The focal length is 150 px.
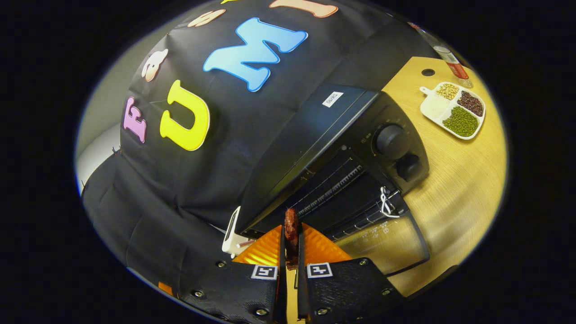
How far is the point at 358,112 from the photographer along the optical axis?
0.107m

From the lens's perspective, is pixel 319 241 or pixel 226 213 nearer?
pixel 319 241

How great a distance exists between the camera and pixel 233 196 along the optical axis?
74.8 centimetres

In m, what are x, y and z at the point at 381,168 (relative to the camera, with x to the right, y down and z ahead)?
(0.108, 0.004, 0.146)

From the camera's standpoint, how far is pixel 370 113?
0.339ft

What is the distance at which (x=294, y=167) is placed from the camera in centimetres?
16.3

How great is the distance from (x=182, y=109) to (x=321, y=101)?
595 mm

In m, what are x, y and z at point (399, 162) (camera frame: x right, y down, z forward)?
(0.135, -0.004, 0.141)

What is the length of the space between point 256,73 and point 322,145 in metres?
0.437

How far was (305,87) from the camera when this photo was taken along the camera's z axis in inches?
15.92

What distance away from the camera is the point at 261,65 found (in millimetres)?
369

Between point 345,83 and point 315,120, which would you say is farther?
point 345,83

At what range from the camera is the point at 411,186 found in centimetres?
17.1

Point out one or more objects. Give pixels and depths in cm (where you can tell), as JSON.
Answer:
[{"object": "oven", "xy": [315, 130], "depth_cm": 16.8}, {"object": "food", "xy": [291, 227], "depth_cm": 11.3}, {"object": "divided tray", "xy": [454, 108]}, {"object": "wire rack", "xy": [346, 193]}]

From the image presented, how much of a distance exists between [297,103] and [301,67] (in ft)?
0.478

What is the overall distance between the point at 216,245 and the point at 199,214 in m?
0.313

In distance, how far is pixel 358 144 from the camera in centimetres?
12.5

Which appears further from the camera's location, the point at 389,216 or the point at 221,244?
the point at 221,244
